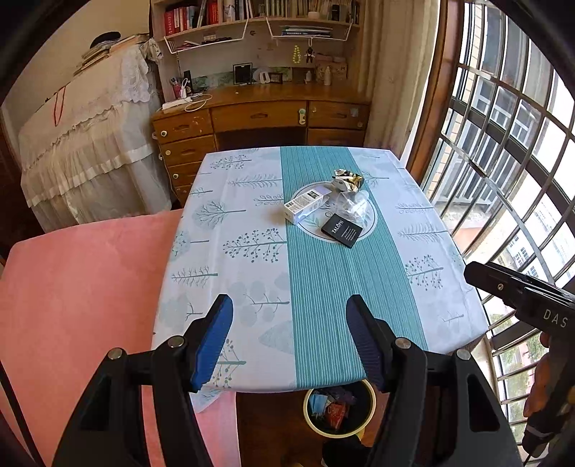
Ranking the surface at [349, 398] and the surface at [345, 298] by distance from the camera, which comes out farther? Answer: surface at [349, 398]
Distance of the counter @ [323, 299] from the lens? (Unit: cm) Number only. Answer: 35.8
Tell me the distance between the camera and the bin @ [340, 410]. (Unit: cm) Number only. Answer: 60.1
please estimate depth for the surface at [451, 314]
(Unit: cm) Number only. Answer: 32.3
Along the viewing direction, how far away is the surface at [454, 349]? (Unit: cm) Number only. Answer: 28.4
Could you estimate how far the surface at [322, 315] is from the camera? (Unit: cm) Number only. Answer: 34.1
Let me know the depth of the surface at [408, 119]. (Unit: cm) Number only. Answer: 70.0
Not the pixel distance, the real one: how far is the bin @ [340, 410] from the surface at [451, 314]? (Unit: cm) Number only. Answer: 54.4
